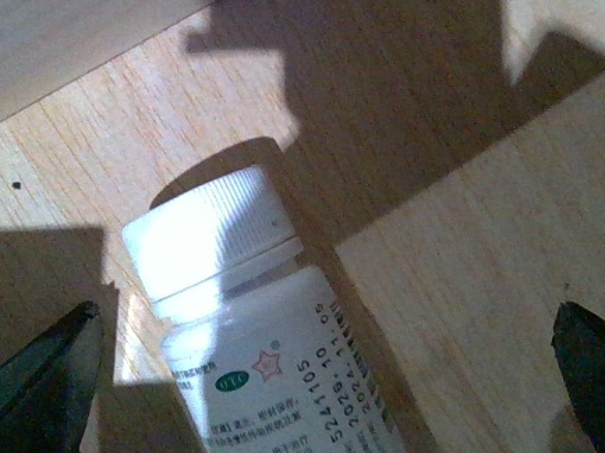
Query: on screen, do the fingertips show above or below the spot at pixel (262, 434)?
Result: Above
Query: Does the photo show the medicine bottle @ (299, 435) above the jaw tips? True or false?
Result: False
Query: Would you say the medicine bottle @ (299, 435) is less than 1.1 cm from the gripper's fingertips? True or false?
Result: False
